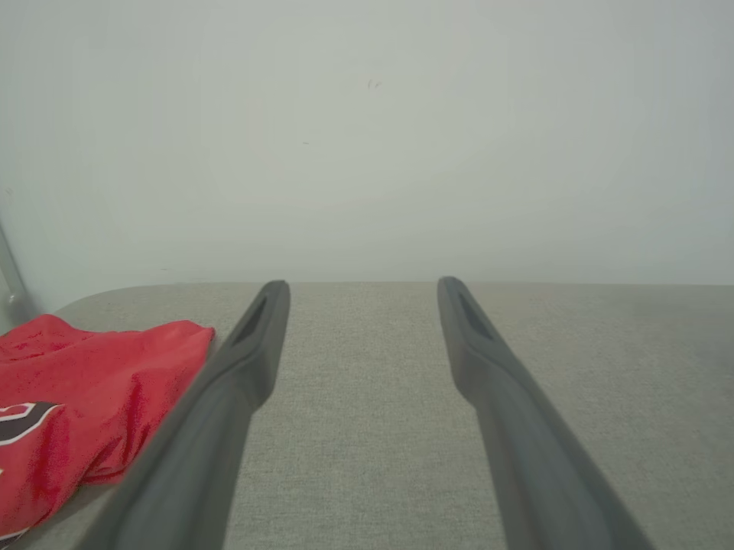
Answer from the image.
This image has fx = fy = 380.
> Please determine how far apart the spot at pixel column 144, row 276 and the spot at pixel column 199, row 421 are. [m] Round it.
approximately 0.75 metres
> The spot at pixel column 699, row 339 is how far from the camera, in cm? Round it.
approximately 38 centimetres
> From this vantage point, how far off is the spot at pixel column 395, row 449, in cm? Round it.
approximately 26 centimetres
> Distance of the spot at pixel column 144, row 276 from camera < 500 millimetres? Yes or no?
no
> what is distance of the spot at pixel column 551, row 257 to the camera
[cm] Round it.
approximately 69 centimetres
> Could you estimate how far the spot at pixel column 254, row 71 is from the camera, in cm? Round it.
approximately 55 centimetres
